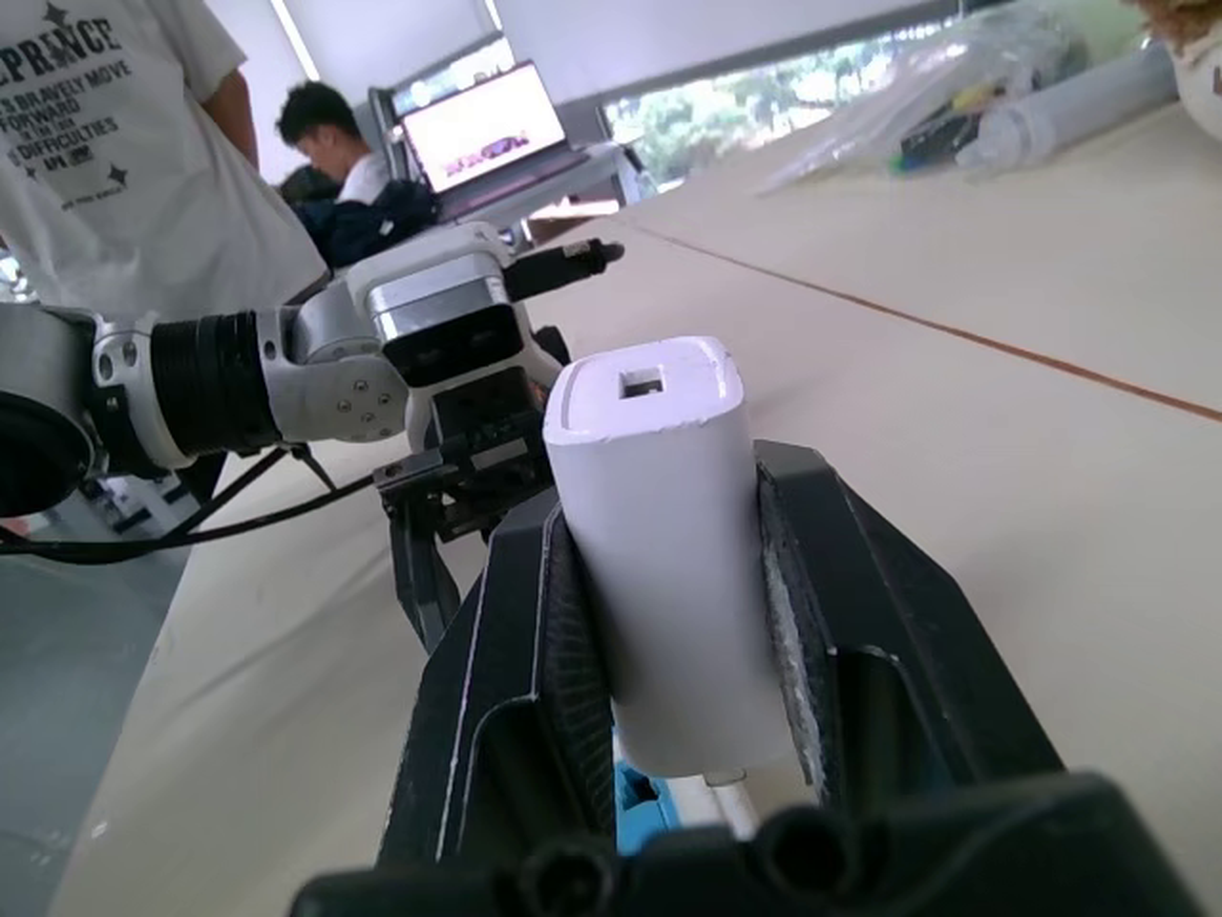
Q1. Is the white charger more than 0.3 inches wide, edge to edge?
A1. yes

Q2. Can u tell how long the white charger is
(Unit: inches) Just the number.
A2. 2.0

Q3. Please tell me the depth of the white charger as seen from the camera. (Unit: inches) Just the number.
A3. 3.0

